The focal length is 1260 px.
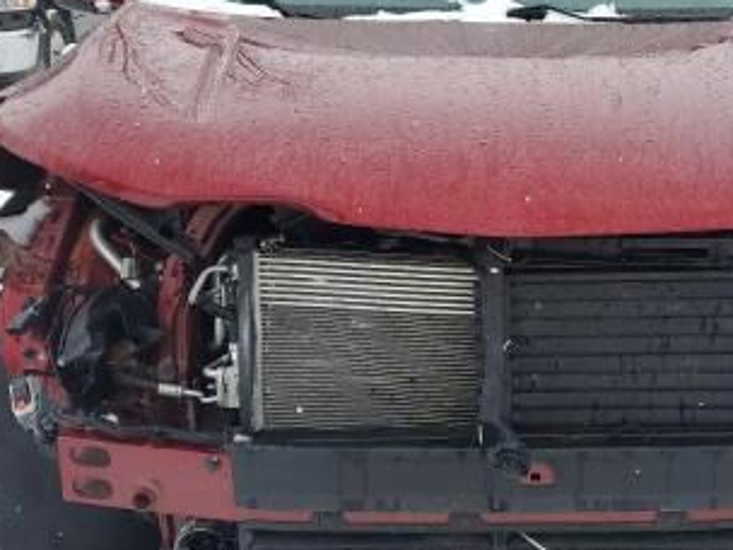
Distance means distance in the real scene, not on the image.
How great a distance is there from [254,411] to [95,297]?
399 millimetres

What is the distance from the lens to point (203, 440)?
2314 mm

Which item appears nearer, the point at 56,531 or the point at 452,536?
the point at 452,536

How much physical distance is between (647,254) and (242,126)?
766 mm

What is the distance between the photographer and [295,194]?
2137 mm

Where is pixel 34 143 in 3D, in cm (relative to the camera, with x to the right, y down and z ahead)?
(-62, -24, 246)

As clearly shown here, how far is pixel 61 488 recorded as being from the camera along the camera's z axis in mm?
2633

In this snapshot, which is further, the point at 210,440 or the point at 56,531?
the point at 56,531

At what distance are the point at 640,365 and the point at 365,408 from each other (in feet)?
1.66

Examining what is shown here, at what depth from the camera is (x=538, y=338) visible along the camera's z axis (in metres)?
2.25

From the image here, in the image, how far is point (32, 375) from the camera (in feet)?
8.22

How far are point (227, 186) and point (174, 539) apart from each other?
0.82m

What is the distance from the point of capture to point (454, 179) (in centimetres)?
214

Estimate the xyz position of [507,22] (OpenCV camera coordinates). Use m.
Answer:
(0.35, -0.62, 3.12)

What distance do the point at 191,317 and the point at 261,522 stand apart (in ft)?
1.40

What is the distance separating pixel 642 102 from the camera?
2407mm

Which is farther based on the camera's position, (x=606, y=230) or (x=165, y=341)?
(x=165, y=341)

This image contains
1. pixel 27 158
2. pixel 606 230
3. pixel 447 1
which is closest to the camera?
pixel 606 230

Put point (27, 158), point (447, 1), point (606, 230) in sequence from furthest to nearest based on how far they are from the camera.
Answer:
1. point (447, 1)
2. point (27, 158)
3. point (606, 230)

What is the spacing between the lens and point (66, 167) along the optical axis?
2359mm

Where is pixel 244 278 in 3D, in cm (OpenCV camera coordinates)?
(-22, 1, 229)

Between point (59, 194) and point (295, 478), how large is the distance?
82cm

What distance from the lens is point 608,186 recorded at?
212 cm
